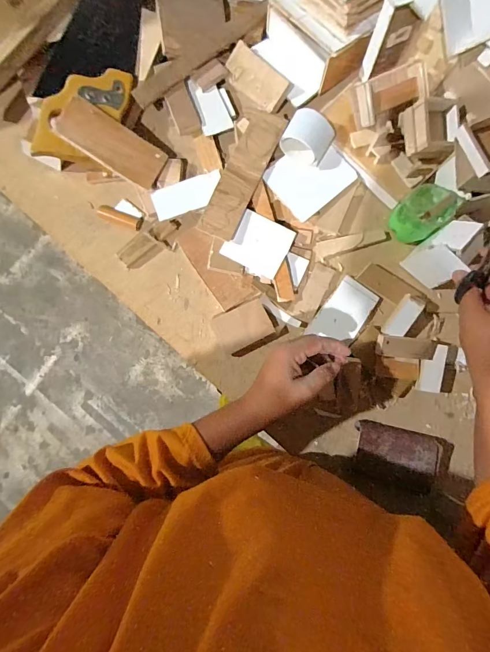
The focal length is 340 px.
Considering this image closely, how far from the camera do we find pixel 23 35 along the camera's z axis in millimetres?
442

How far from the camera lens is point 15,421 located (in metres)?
1.241

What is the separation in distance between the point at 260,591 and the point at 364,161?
492 millimetres

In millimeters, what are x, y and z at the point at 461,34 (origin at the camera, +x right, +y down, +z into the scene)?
(249, -335, 388)

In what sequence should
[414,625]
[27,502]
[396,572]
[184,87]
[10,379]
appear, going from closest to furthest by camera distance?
1. [414,625]
2. [396,572]
3. [27,502]
4. [184,87]
5. [10,379]

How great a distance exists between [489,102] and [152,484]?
594 millimetres

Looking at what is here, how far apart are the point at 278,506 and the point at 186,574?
0.335ft

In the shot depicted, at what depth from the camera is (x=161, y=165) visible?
0.476m

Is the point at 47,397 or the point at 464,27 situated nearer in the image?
the point at 464,27

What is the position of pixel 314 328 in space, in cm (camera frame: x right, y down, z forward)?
(9.4, 0.4, 45.7)

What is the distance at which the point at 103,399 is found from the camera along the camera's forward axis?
4.140 ft

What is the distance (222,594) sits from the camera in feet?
0.687

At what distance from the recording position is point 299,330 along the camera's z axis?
1.528 ft

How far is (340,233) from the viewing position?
1.565 ft

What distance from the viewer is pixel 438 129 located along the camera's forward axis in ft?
1.470

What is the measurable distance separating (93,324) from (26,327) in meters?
0.251

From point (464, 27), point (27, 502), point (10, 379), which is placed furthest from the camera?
point (10, 379)

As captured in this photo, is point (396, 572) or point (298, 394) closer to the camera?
point (396, 572)

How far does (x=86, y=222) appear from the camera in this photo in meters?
0.486

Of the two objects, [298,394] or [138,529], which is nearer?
[138,529]

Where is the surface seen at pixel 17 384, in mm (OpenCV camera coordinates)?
(-841, 216, 1246)

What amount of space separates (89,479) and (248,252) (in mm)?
327

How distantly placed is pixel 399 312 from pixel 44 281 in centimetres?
126.7
